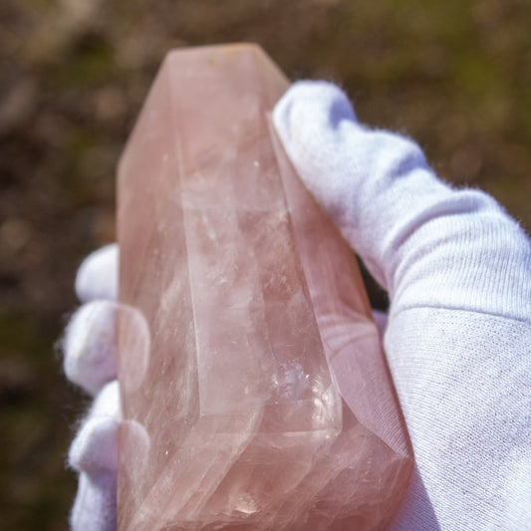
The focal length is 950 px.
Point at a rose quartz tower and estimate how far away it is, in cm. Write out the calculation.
Location: (241, 324)
Endpoints: (189, 49), (285, 527)
Size in pixels = sqrt((285 - 189)^2 + (527 - 49)^2) = 488 px
True size ≈ 11.0 cm
Depth = focal length * true size / size in pixels = 950 * 11.0 / 488 = 21.4 cm
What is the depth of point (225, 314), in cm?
21.0
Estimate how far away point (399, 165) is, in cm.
24.1
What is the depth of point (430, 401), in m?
0.215
